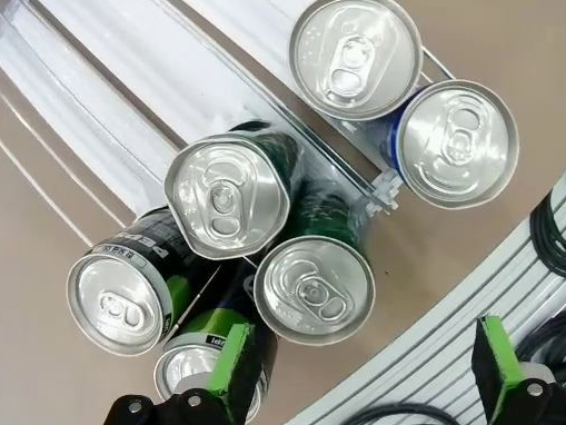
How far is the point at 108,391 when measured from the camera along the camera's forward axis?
379 millimetres

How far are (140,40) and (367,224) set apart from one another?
22.9cm

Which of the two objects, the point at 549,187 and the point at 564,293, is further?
the point at 564,293

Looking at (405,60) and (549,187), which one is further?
(549,187)

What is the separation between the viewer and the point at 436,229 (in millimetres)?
297

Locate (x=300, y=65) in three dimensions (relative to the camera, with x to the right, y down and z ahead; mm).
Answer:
(6, -57, 147)

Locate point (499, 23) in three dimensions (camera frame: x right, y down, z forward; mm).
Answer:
(162, -145, 251)

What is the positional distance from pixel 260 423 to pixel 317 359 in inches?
3.90

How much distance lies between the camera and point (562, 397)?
0.281 ft

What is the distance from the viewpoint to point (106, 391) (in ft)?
1.248

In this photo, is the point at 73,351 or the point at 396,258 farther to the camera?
the point at 73,351

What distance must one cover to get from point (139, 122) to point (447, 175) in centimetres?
23.9

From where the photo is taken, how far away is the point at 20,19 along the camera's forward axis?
0.291 m

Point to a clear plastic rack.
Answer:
(117,59)

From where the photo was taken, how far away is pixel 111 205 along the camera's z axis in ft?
1.068

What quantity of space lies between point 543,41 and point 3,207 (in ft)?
1.685

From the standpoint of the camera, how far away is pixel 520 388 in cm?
8.8

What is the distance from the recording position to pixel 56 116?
1.009 feet
